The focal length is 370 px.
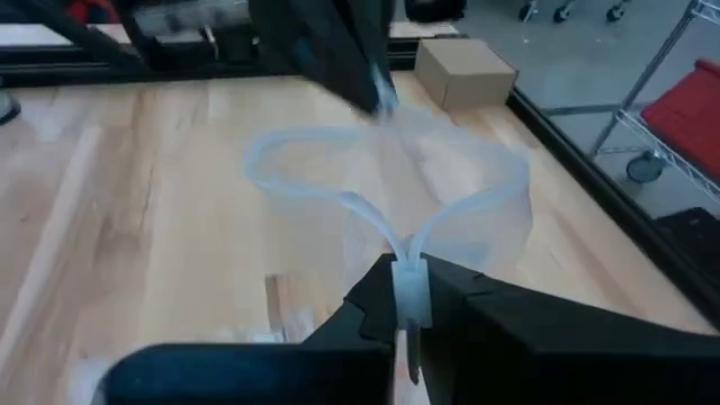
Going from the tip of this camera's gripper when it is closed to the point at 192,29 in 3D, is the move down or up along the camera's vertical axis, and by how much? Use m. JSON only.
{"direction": "up", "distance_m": 0.101}

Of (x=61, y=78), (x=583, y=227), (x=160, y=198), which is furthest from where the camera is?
(x=61, y=78)

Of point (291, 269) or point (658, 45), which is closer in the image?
point (291, 269)

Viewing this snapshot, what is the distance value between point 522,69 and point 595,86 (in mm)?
446

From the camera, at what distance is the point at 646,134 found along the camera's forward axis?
1.189 metres

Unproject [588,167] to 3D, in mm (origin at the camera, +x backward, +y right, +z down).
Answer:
(-415, 260, -43)

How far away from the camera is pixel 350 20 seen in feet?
0.528

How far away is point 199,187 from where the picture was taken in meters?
0.359

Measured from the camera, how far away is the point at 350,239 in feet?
1.091

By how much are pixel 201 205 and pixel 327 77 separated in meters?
0.231

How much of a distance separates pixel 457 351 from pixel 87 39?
1.800 feet

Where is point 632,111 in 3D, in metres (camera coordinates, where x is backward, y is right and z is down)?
(-1.217, 0.913, -0.314)

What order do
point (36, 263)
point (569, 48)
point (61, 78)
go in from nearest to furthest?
1. point (36, 263)
2. point (61, 78)
3. point (569, 48)

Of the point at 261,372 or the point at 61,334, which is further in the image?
the point at 61,334

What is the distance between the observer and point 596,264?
0.340 meters

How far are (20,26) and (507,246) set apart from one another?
29.19 inches

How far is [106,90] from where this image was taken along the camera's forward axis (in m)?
0.457

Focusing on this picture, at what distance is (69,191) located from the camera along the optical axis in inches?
13.36

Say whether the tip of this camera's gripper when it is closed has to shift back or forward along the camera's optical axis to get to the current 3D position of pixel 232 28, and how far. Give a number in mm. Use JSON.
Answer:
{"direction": "forward", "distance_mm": 73}

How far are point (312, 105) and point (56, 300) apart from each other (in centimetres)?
33.2

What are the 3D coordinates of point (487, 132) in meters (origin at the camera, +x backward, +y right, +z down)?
(-0.473, 0.163, -0.095)

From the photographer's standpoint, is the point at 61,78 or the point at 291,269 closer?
the point at 291,269

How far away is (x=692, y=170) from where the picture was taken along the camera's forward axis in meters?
1.041

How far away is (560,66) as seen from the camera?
7.816 feet

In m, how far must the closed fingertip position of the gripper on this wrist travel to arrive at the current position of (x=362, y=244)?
0.221

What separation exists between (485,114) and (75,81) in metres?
0.534

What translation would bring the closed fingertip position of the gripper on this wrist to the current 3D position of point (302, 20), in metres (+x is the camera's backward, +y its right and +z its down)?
(-0.047, -0.036, -0.098)
